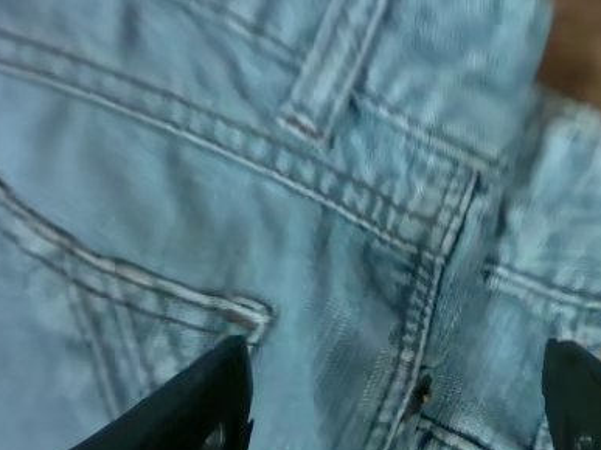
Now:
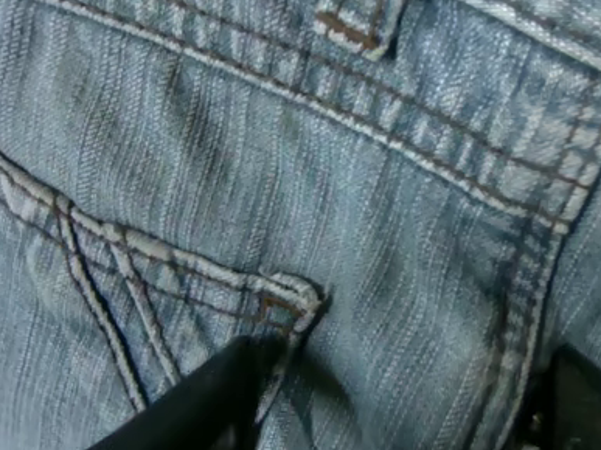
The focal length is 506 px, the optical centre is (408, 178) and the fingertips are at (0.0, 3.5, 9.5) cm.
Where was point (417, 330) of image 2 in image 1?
[342, 335]
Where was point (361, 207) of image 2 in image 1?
[304, 247]
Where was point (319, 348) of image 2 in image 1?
[267, 353]
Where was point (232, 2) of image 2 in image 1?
[219, 102]
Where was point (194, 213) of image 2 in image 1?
[177, 251]
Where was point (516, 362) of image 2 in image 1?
[411, 356]
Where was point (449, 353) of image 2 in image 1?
[364, 349]
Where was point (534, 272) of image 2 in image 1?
[425, 293]
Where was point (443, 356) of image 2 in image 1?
[360, 352]
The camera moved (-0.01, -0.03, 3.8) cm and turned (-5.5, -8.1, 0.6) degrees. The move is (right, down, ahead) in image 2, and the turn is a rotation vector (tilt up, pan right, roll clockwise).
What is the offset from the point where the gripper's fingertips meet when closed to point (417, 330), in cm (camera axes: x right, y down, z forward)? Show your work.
Match in image 1: (342, 335)
Lens distortion: small
Without the rotation = (342, 335) rotated by (5.5, 8.1, -0.6) degrees = (416, 282)
Disparity in y = 282 - 330 = -48 px
Pixels from centre = 282 - 178 = 104 px
Depth = (focal length · move down - pixels from centre · move ahead) / disparity = (506 · (-0.03) - 104 · 3.8) / (-48) = (-15.18 - 395.2) / (-48) = -410.38 / (-48) = 8.5 cm
Right of the camera = (x - centre x) · depth / focal length = (417 - 408) · 8.5 / 506 = 0.2 cm
Down from the camera = (y - centre y) · depth / focal length = (330 - 178) · 8.5 / 506 = 2.6 cm
From the fingertips = (right, down, depth) - fingertips = (0.2, 2.6, 8.5) - (0.0, 3.5, 9.5) = (0.2, -0.9, -1.0) cm
Between the fingers? maybe
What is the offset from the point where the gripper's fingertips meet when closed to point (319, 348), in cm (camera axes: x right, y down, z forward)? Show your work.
Match in image 1: (267, 353)
Lens distortion: small
Without the rotation = (267, 353) rotated by (5.5, 8.1, -0.6) degrees = (346, 297)
Disparity in y = 297 - 348 = -51 px
Pixels from centre = 297 - 178 = 119 px
Depth = (focal length · move down - pixels from centre · move ahead) / disparity = (506 · (-0.03) - 119 · 3.8) / (-51) = (-15.18 - 452.2) / (-51) = -467.38 / (-51) = 9.2 cm
Right of the camera = (x - centre x) · depth / focal length = (319 - 408) · 9.2 / 506 = -1.6 cm
Down from the camera = (y - centre y) · depth / focal length = (348 - 178) · 9.2 / 506 = 3.1 cm
From the fingertips = (right, down, depth) - fingertips = (-1.6, 3.1, 9.2) - (0.0, 3.5, 9.5) = (-1.6, -0.4, -0.3) cm
Between the fingers? yes
